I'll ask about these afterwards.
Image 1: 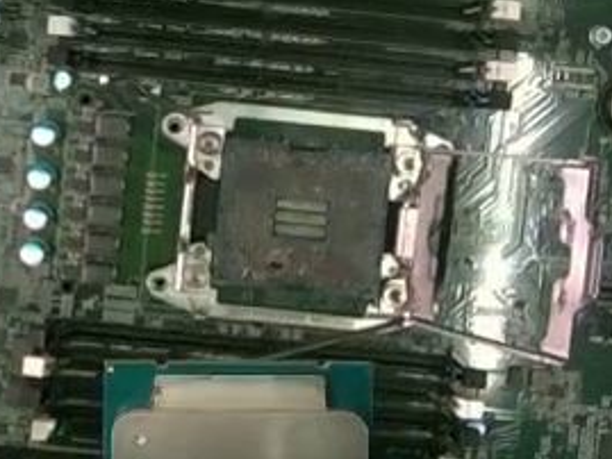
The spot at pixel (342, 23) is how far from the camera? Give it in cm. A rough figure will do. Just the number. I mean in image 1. 32
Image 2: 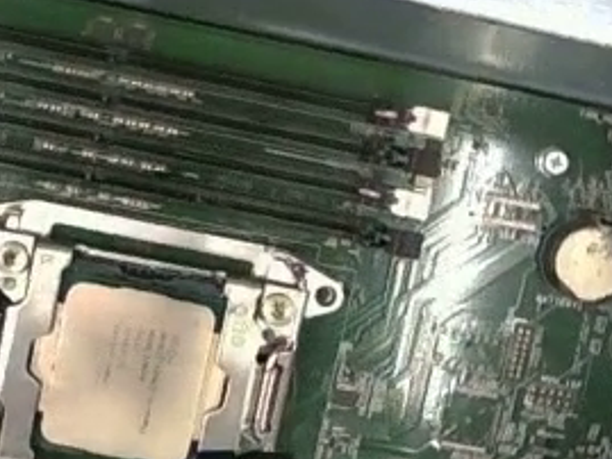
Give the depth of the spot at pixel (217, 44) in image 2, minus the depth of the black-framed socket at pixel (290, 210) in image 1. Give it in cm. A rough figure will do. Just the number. -9
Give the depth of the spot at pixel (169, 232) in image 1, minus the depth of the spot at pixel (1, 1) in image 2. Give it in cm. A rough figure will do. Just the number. 10
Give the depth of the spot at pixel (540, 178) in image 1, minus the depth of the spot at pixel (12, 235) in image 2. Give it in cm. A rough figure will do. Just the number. 11
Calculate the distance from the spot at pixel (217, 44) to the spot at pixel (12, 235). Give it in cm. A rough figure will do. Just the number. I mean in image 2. 7
